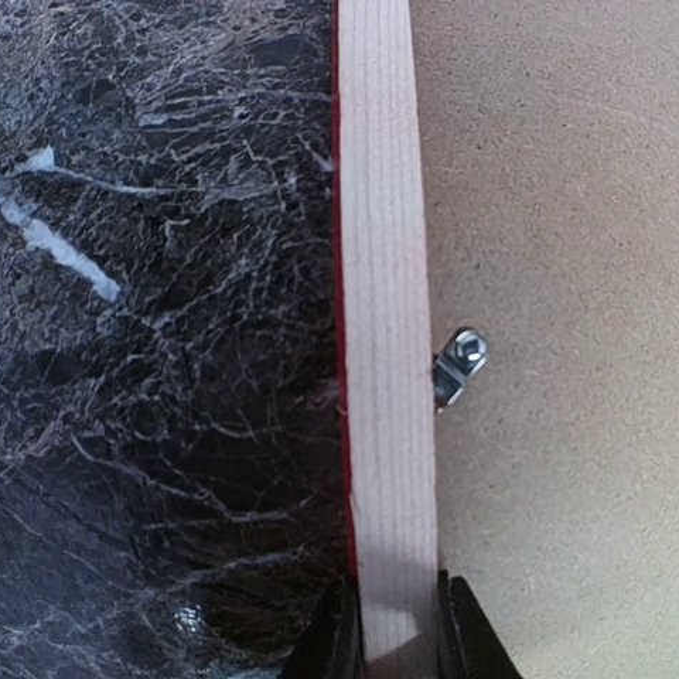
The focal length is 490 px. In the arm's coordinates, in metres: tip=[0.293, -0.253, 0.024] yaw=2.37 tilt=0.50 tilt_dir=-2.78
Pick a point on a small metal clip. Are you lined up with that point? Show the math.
Small metal clip: at (463, 357)
Spot straight below the gripper: (390, 583)
Gap right in the picture ≈ 0.016 m
Gap up in the picture ≈ 0.050 m
Picture right, in the arm's axes = (cos(yaw), sin(yaw)) = (cos(2.37), sin(2.37)) = (-0.717, 0.697)
Picture up, in the arm's axes = (-sin(yaw), cos(yaw)) = (-0.697, -0.717)
Move = gap right * picture right + gap up * picture up = 0.016 * (-0.717, 0.697) + 0.050 * (-0.697, -0.717) = (-0.046, -0.025) m
Goal = tip + move = (0.293, -0.253) + (-0.046, -0.025) = (0.247, -0.278) m
Length of the move = sqrt((-0.046)^2 + (-0.025)^2) = 0.052 m
Lined up (within 0.02 m)? 0.052 >= 0.02, so no
